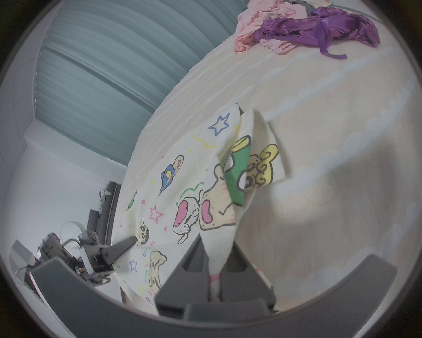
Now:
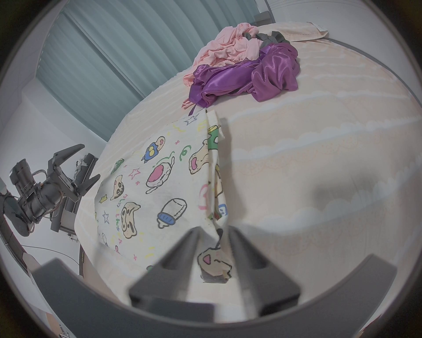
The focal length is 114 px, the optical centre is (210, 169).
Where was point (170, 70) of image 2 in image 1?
[177, 73]
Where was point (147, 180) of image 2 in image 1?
moved
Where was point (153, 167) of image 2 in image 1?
moved
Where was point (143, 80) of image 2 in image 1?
[151, 91]
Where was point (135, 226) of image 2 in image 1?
moved
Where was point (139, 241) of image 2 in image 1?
out of view
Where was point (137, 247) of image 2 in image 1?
out of view
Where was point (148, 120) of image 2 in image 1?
[201, 96]
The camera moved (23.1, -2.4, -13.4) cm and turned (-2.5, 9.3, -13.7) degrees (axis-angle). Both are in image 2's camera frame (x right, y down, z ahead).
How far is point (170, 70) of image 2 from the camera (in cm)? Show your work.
In image 1: (177, 73)
Lens distortion: too large to triangulate
Depth ≈ 103.5 cm
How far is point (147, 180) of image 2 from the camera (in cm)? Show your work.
In image 1: it moved, so can't triangulate
Depth ≈ 13.6 cm
